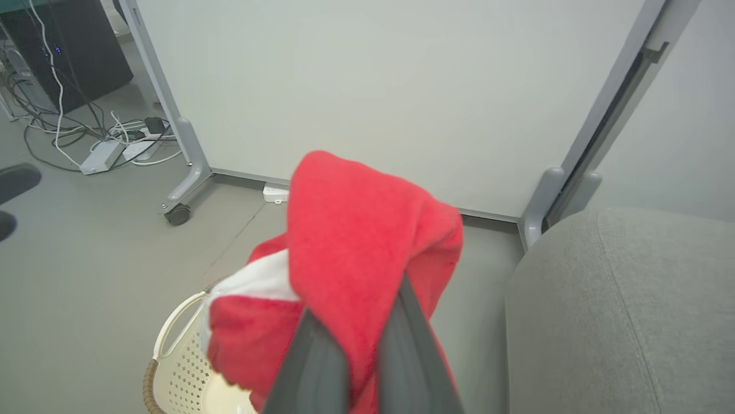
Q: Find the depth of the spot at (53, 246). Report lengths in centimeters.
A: about 72.3 cm
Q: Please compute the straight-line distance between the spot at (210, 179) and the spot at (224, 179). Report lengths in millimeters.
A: about 50 mm
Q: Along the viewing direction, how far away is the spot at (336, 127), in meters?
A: about 0.668 m
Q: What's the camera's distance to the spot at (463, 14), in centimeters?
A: about 46.5 cm
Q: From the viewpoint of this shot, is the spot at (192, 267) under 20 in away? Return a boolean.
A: false
